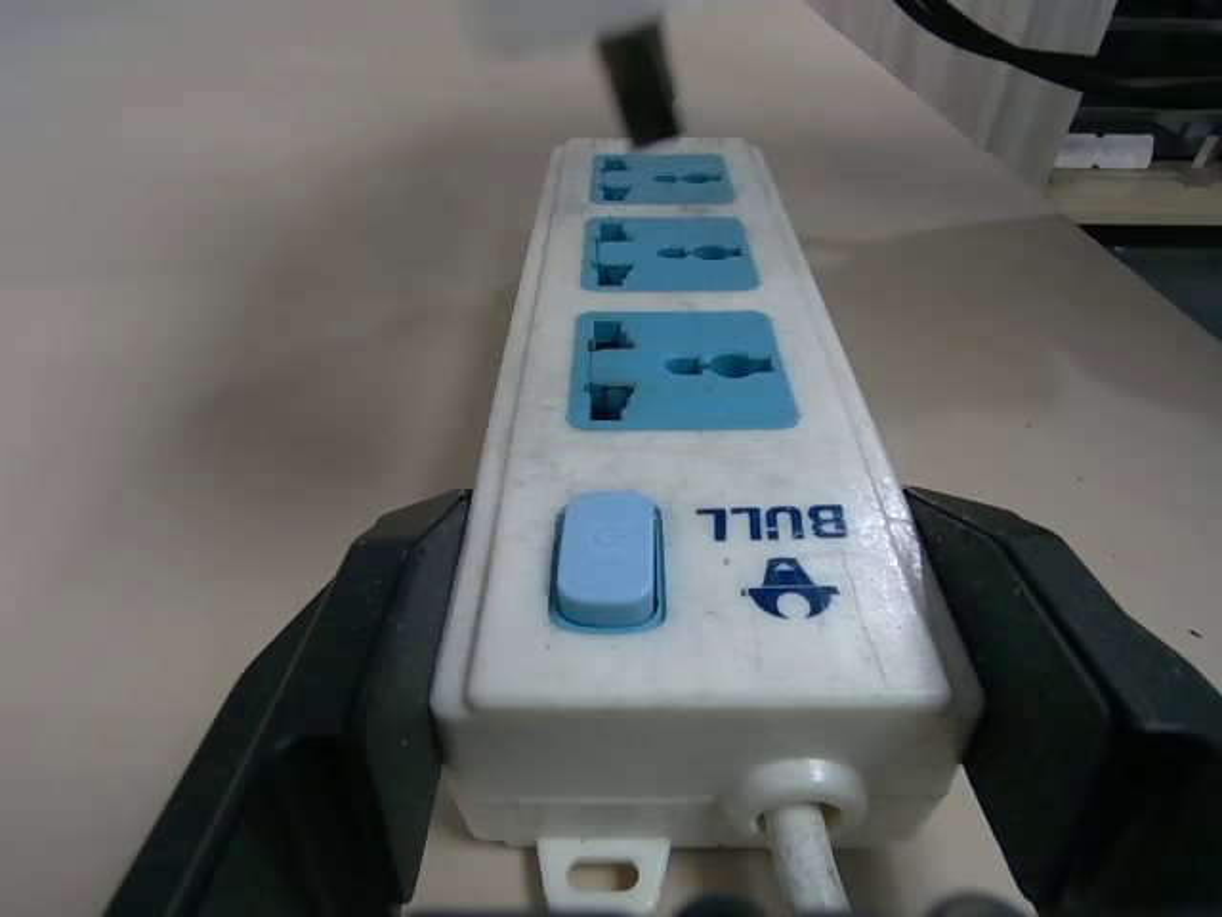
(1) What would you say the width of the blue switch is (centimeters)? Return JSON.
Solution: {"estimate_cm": 1.1}
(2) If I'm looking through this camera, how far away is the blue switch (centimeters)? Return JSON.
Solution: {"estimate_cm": 8.2}
